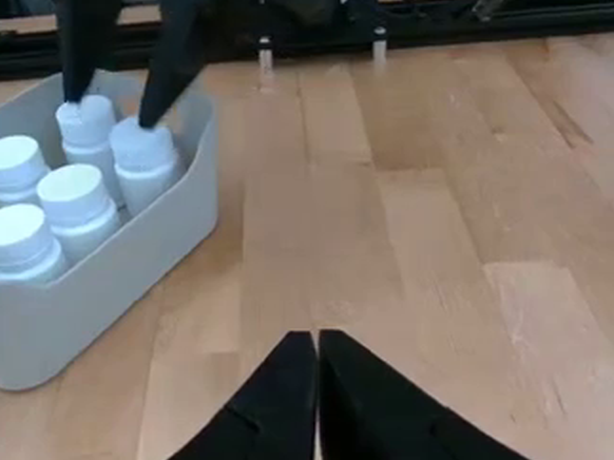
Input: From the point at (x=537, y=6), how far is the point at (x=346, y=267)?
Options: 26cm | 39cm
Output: 39cm
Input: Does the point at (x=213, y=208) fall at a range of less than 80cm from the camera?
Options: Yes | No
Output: Yes
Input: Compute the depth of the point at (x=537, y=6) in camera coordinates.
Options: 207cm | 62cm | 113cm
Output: 62cm
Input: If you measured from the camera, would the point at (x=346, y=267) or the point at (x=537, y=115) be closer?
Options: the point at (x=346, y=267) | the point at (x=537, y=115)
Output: the point at (x=346, y=267)
